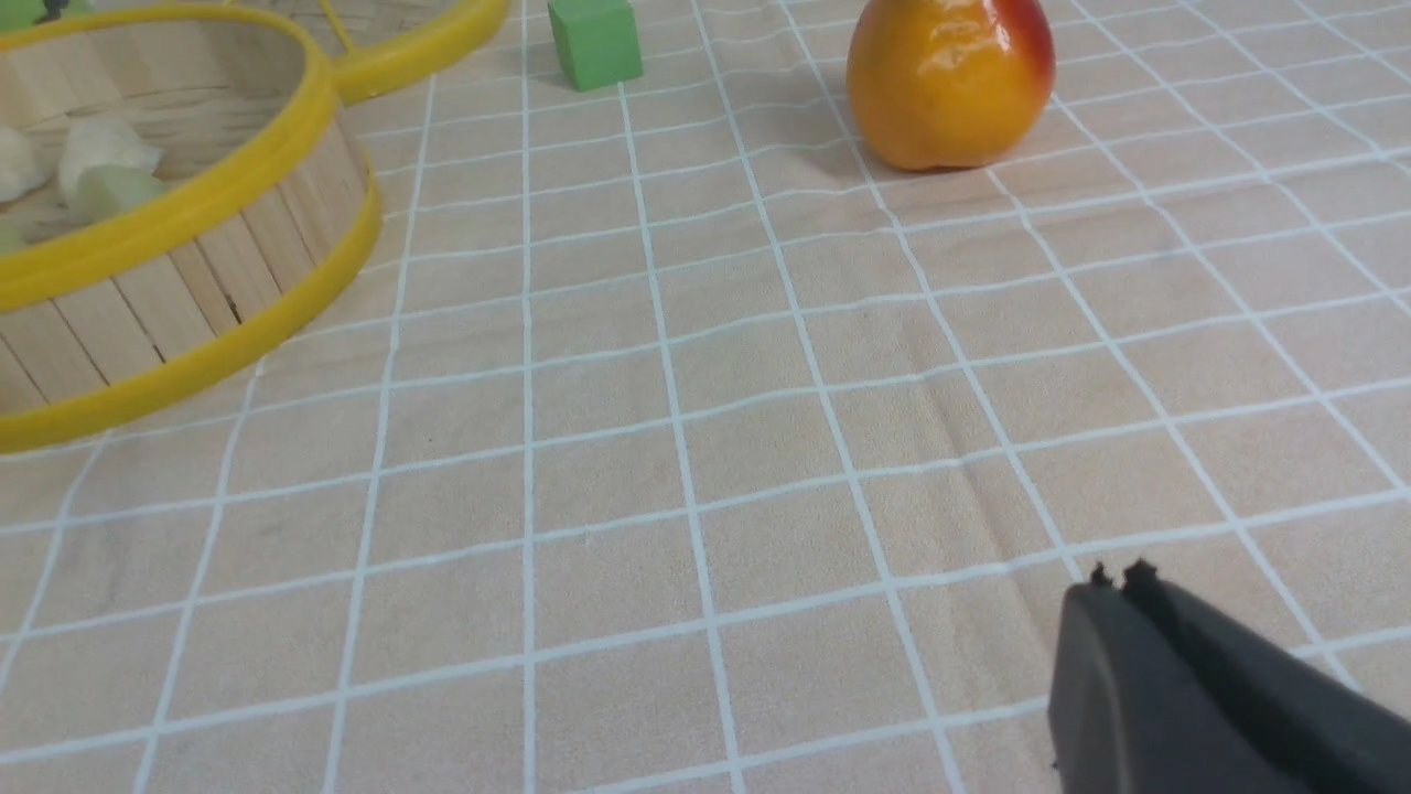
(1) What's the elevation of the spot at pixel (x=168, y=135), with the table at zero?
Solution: 2.9 cm
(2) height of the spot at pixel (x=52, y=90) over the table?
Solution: 4.2 cm
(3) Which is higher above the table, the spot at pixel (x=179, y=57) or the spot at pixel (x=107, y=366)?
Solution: the spot at pixel (x=179, y=57)
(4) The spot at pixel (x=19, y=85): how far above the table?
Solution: 4.8 cm
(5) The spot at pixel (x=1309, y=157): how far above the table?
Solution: 0.0 cm
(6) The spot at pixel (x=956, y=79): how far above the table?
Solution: 4.8 cm
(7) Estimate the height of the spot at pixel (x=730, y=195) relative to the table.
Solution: 0.0 cm
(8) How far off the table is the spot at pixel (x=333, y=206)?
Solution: 2.9 cm
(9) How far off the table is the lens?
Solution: 22.2 cm
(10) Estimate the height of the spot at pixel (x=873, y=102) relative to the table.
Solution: 3.7 cm
